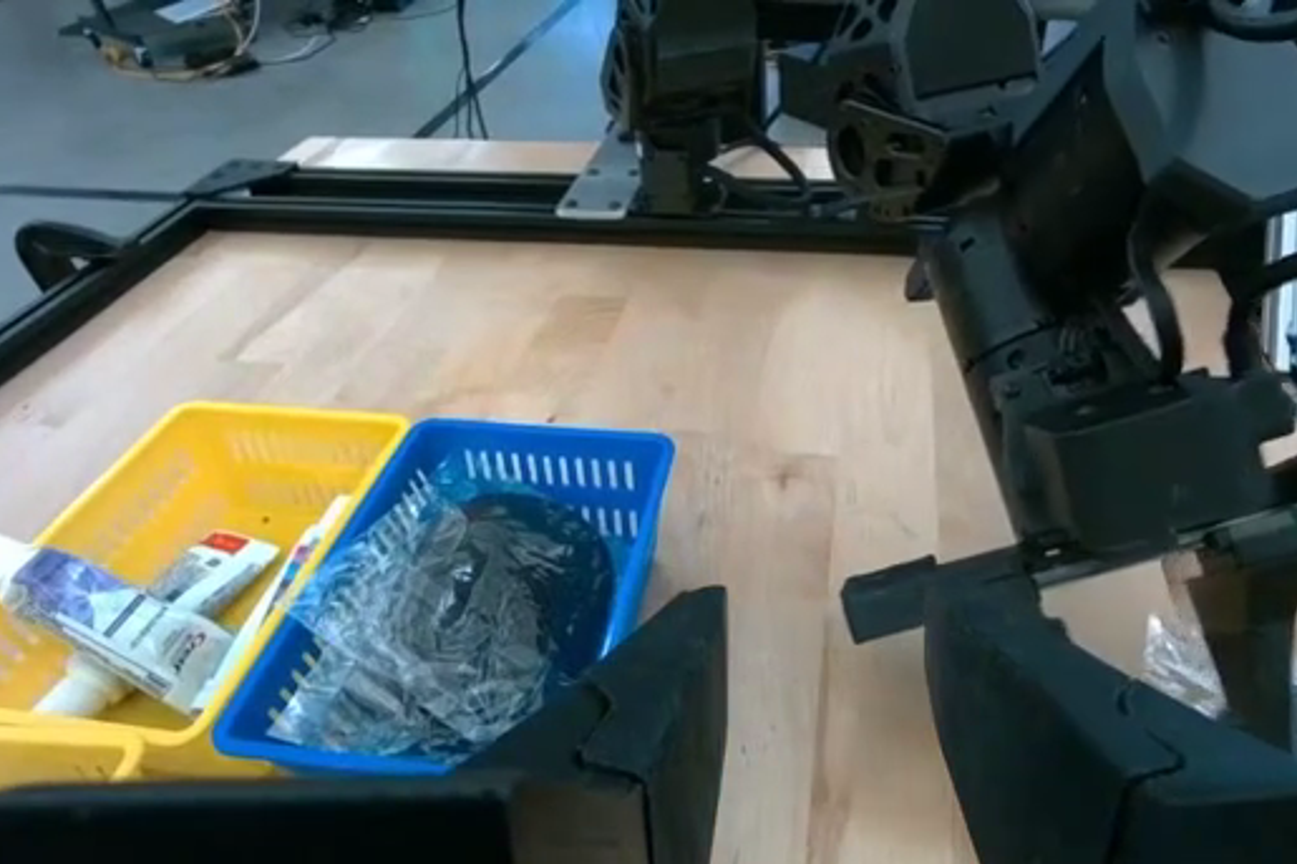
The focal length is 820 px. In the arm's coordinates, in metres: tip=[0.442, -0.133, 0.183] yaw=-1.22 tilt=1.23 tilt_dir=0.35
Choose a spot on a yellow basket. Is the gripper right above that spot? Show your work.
Yellow basket: pixel (237, 467)
Going straight down, the gripper lands: below the picture
Offset right in the picture ≈ -0.239 m
Offset up in the picture ≈ 0.208 m
Picture right, in the arm's axes = (cos(yaw), sin(yaw)) = (cos(-1.22), sin(-1.22)) = (0.344, -0.939)
Picture up, in the arm's axes = (-sin(yaw), cos(yaw)) = (0.939, 0.344)
Move = offset right × picture right + offset up × picture up = -0.239 × (0.344, -0.939) + 0.208 × (0.939, 0.344) = (0.113, 0.296) m
Goal = tip + move = (0.442, -0.133) + (0.113, 0.296) = (0.555, 0.163) m
Length of the move = √(0.113² + 0.296²) = 0.317 m
Lined up (within 0.02 m)? 0.317 ≥ 0.02, so no
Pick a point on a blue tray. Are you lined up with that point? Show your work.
Blue tray: pixel (600, 469)
Going straight down, the gripper lands: below the picture
Offset right in the picture ≈ -0.068 m
Offset up in the picture ≈ 0.183 m
Picture right, in the arm's axes = (cos(yaw), sin(yaw)) = (cos(-1.22), sin(-1.22)) = (0.344, -0.939)
Picture up, in the arm's axes = (-sin(yaw), cos(yaw)) = (0.939, 0.344)
Move = offset right × picture right + offset up × picture up = -0.068 × (0.344, -0.939) + 0.183 × (0.939, 0.344) = (0.148, 0.127) m
Goal = tip + move = (0.442, -0.133) + (0.148, 0.127) = (0.590, -0.006) m
Length of the move = √(0.148² + 0.127²) = 0.195 m
Lined up (within 0.02 m)? 0.195 ≥ 0.02, so no
